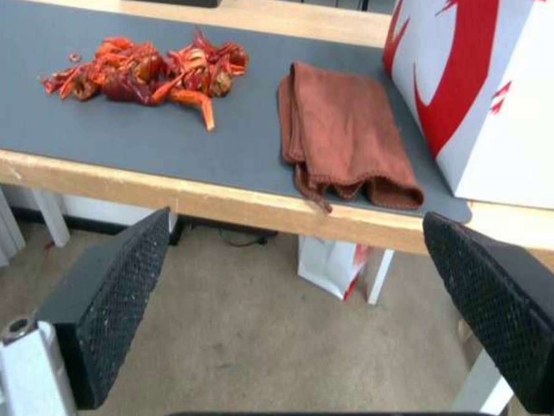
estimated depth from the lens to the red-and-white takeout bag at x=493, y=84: 9.8 in.
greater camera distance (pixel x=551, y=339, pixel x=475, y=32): Pixel x=475, y=32.
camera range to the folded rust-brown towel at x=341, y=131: 12.8 in.
